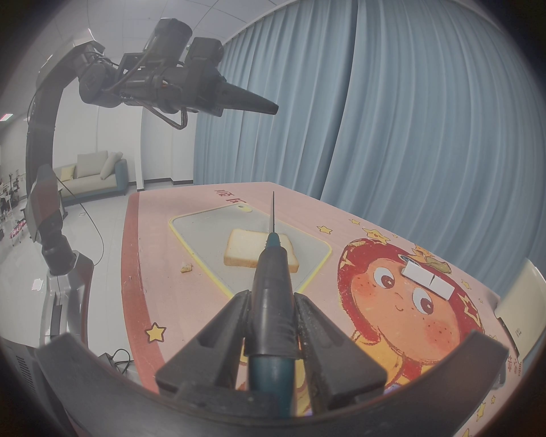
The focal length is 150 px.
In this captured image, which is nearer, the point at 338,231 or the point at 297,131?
the point at 338,231

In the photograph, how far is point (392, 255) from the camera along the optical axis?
26.6cm

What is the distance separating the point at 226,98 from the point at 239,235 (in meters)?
0.19

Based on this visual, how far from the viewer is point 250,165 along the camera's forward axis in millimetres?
1605

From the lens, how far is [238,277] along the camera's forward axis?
0.540 ft

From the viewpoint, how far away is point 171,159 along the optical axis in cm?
277.7

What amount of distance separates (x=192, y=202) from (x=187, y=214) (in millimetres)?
78

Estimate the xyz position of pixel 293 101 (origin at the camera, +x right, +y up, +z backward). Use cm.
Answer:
(17.3, 96.5, -102.7)

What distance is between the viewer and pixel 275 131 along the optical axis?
1273 millimetres

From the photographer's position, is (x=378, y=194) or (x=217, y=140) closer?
(x=378, y=194)

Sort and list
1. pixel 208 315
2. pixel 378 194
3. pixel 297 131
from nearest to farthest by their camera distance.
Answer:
pixel 208 315, pixel 378 194, pixel 297 131

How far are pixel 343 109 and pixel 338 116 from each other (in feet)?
0.19

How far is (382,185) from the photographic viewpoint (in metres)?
0.78

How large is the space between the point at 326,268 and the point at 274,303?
0.554ft

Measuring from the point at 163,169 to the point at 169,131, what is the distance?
33.42 inches

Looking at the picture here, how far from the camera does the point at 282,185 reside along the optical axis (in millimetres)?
1352

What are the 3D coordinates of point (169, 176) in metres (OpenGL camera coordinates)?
(-2.439, 0.979, -2.963)

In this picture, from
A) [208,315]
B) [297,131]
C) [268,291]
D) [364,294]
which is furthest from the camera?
[297,131]

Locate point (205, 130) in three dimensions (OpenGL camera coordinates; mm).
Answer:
(-1249, 1623, -2342)

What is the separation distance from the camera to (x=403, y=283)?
7.39 inches

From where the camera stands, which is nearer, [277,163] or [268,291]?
[268,291]

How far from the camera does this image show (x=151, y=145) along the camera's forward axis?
2.41 metres

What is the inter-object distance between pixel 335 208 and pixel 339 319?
436 mm
